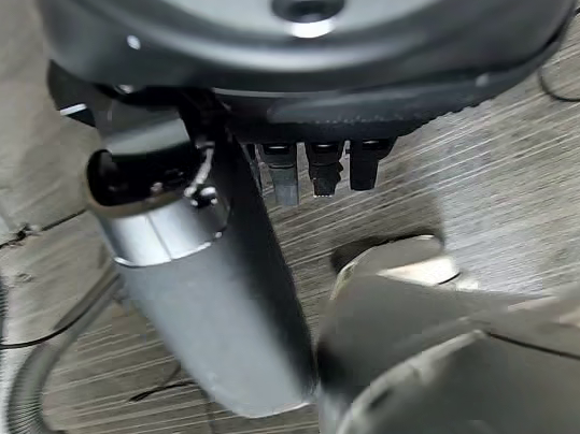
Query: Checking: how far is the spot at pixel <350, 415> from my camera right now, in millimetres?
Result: Approximately 102 mm.
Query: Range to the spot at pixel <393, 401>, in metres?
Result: Close to 0.098 m.
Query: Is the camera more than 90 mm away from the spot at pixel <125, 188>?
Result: no
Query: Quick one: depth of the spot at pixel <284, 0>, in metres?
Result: 0.041 m from the camera.
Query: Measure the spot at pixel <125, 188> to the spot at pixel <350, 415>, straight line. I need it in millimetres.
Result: I get 94 mm.
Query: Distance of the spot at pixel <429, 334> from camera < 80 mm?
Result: no
